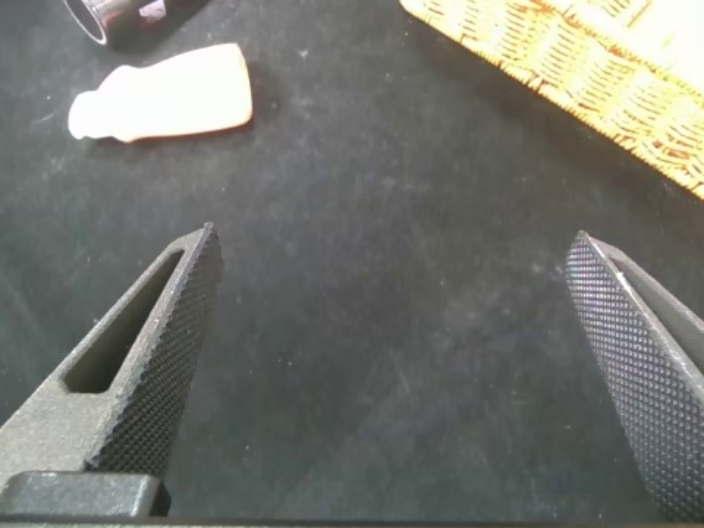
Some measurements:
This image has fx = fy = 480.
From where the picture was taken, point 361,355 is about 262 mm away.
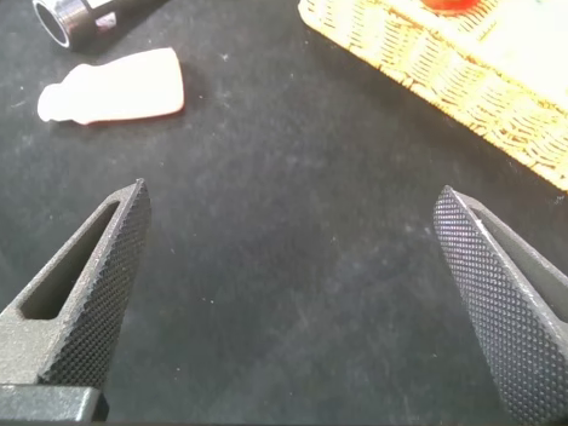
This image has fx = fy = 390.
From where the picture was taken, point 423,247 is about 279 mm away.
